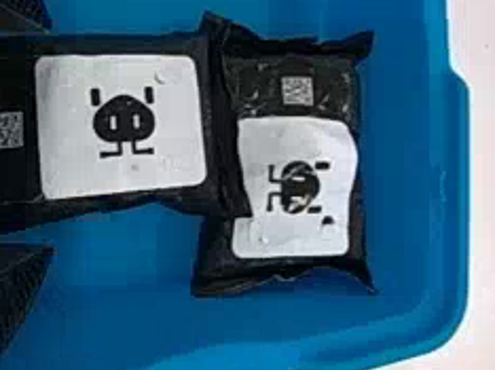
Q1. For my lab report, what is the width of the white printed label in cm? Reply in plain English.
A1. The white printed label: about 5.1 cm.

